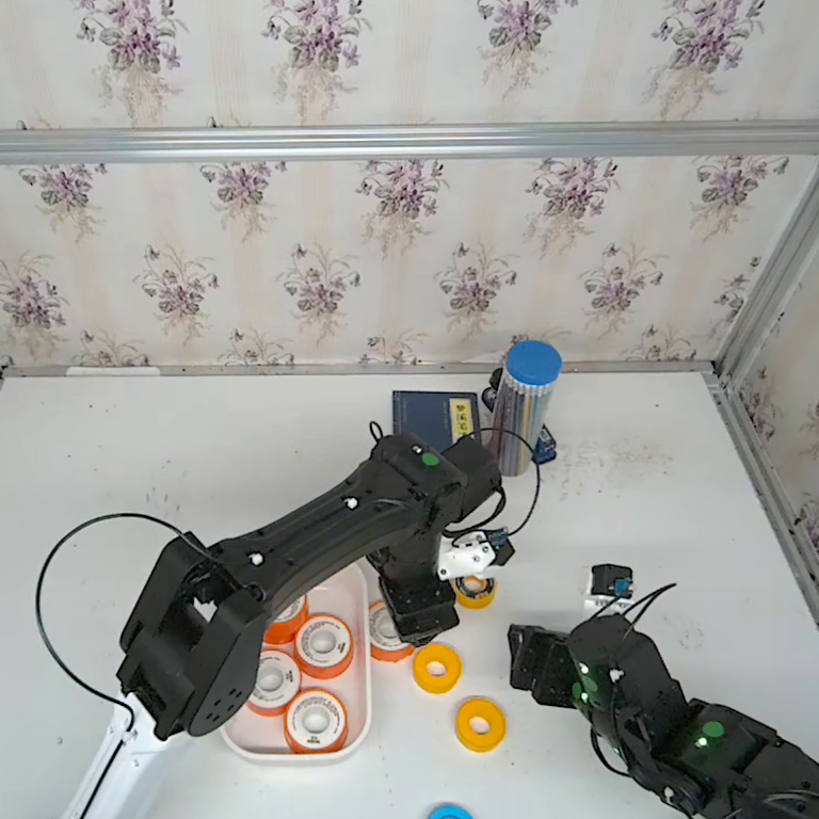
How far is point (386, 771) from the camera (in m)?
0.85
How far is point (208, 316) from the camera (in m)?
1.20
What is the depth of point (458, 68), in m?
0.94
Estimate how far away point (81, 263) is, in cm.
112.8
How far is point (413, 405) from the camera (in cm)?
118.2
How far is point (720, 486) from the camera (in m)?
1.11
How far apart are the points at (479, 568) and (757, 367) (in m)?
0.70
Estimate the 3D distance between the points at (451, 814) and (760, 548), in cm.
56.8
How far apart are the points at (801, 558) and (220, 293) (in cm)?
90.1
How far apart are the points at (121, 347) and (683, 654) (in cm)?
91.2
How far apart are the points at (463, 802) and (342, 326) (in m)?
0.70
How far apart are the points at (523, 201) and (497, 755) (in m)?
0.71
